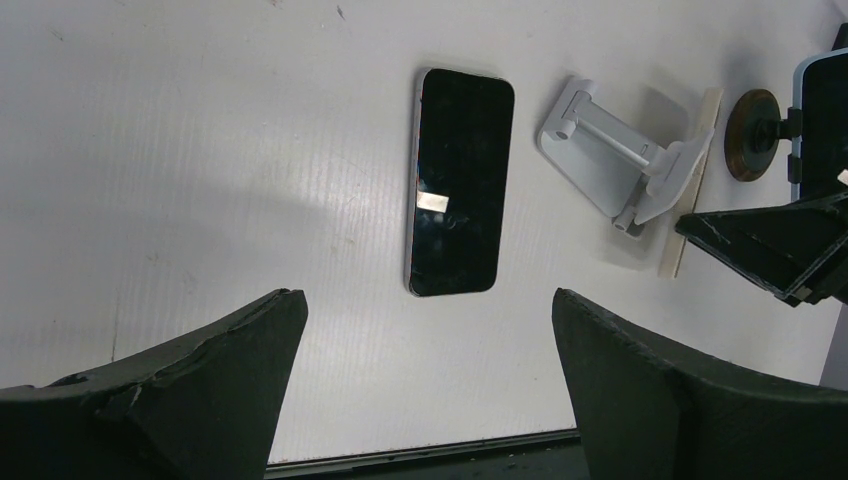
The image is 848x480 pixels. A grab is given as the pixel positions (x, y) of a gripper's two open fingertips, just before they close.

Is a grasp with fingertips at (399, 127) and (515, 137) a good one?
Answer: Yes

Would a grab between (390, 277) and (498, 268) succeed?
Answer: No

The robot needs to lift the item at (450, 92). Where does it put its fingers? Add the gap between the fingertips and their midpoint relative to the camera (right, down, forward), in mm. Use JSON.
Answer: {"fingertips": [[395, 184], [511, 190]], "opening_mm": 90, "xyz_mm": [19, -38, 291]}

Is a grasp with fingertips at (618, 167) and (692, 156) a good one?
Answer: No

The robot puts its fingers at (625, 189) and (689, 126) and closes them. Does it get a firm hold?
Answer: Yes

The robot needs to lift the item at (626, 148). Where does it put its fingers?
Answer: [[626, 202], [686, 122]]

